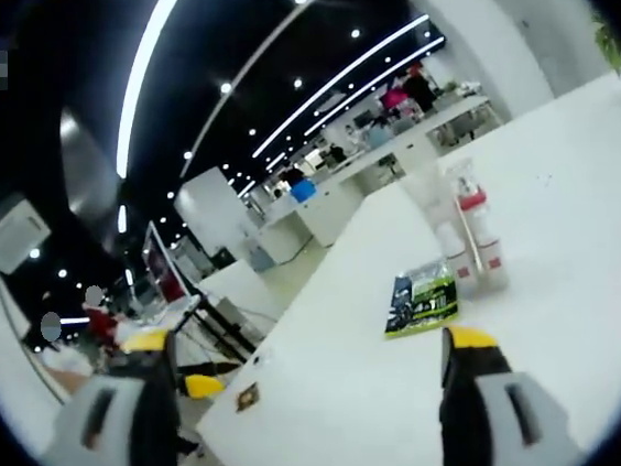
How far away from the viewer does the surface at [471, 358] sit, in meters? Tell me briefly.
The depth of the surface at [471, 358] is 0.063 m.

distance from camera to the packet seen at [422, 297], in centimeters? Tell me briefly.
The distance from the camera to the packet seen at [422, 297] is 32.1 cm.

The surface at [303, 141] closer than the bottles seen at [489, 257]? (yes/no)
no

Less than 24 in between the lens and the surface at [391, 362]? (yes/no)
yes

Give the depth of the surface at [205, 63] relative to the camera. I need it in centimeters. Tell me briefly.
From the viewpoint of this photo, the surface at [205, 63] is 198.9 cm away.

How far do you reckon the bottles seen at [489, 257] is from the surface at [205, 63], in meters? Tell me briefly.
The estimated distance from the surface at [205, 63] to the bottles seen at [489, 257] is 3.086 m.

